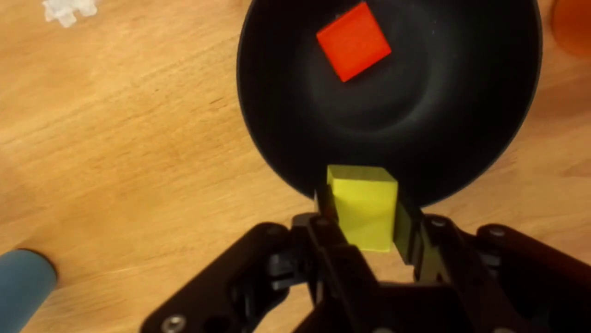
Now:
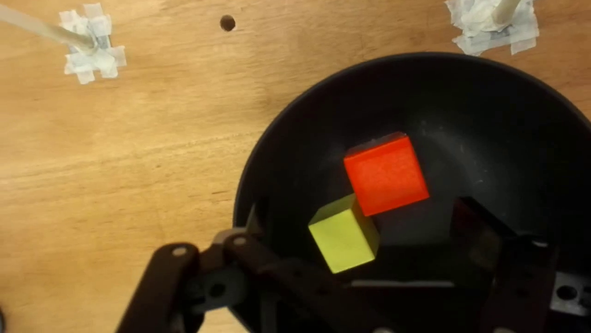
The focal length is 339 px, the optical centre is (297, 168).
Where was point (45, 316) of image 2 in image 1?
[91, 253]
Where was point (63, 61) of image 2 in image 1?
[42, 9]
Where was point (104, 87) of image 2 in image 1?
[87, 25]
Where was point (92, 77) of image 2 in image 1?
[74, 19]
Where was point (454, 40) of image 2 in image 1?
out of view
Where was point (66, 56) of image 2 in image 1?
[44, 3]
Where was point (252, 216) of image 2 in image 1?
on the gripper
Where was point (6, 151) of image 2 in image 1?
[12, 111]
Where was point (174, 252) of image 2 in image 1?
on the gripper
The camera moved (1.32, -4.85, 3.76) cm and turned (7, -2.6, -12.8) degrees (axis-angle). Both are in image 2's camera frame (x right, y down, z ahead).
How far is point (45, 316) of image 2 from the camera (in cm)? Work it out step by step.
Match in image 1: (91, 253)
Lens distortion: small
Without the rotation = (91, 253) rotated by (-7, 2.6, 12.8) degrees = (88, 248)
Shift in y = 248 - 316 = -68 px
Pixels from centre = 248 - 168 = 80 px
Depth = (focal length × move down - pixels from centre × move ahead) / shift = (339 × (-4.85) - 80 × 3.76) / (-68) = (-1644.15 - 300.8) / (-68) = -1944.95 / (-68) = 28.6 cm
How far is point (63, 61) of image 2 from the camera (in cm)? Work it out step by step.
Match in image 1: (42, 9)
Lens distortion: small
Without the rotation = (42, 9) rotated by (-7, 2.6, 12.8) degrees = (111, 15)
Shift in x = 111 - 63 = 48 px
Pixels from centre = 111 - 297 = -186 px
Depth = (focal length × move right - pixels from centre × move ahead) / shift = (339 × 1.32 - (-186) × 3.76) / 48 = (447.48 - (-699.36)) / 48 = 1146.84 / 48 = 23.9 cm
